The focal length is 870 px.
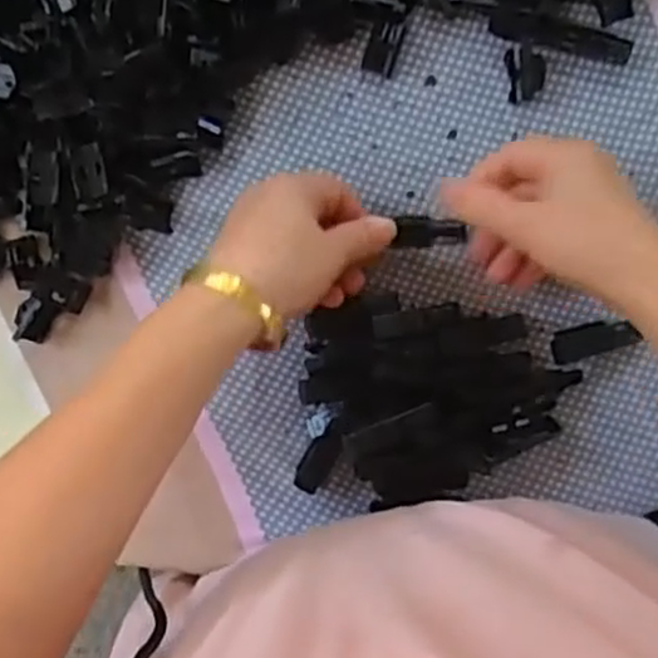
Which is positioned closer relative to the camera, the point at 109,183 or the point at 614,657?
the point at 614,657

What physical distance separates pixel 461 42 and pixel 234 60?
0.397 ft

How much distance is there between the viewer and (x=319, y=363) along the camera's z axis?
1.538ft

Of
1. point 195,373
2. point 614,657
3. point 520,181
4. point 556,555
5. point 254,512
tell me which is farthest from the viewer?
point 254,512

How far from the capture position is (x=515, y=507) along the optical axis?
1.446ft

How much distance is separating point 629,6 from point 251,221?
9.17 inches

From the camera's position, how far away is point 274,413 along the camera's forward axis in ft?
1.586

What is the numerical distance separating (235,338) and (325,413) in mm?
118

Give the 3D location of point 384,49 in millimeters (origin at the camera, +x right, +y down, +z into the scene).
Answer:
(30, -148, 465)

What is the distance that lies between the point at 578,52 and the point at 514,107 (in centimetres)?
4.3

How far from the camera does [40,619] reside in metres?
0.328

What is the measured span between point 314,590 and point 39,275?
0.803ft

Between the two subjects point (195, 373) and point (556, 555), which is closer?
point (556, 555)

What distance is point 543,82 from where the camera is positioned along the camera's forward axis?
0.468 metres

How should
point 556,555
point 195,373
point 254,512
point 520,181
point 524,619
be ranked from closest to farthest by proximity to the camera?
point 524,619 → point 556,555 → point 195,373 → point 520,181 → point 254,512

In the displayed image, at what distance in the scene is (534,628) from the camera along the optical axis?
0.277 meters

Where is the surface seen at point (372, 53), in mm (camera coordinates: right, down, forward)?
(23, -146, 466)

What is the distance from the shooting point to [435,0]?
0.461 metres

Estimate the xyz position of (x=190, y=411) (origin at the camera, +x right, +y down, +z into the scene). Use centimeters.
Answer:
(-5.9, 3.5, 37.2)

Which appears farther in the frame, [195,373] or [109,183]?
[109,183]

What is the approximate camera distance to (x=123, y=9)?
1.419 ft

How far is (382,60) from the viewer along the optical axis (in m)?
0.467

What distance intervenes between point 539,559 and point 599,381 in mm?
174
